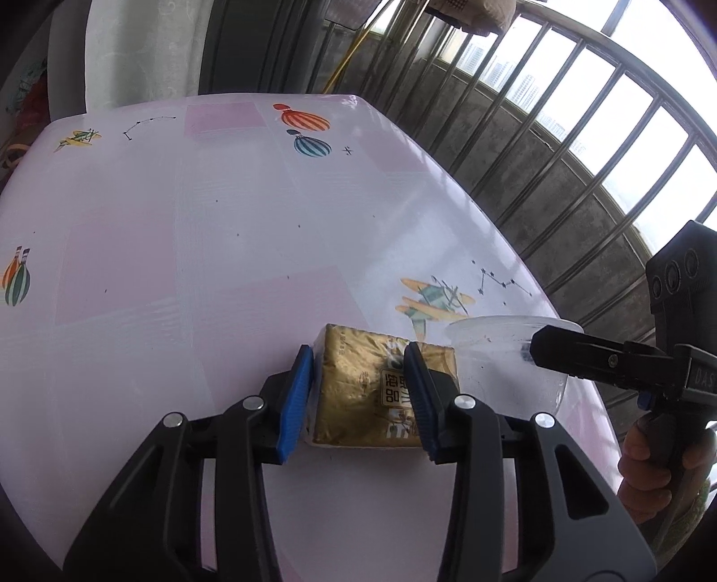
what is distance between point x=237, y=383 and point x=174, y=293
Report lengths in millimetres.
61 millimetres
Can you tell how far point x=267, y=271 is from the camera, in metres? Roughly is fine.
0.15 metres
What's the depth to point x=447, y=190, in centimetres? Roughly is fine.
29 centimetres
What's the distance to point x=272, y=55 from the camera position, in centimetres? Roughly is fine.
54 centimetres
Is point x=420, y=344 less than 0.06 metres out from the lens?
nope
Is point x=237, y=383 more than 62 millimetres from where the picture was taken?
yep
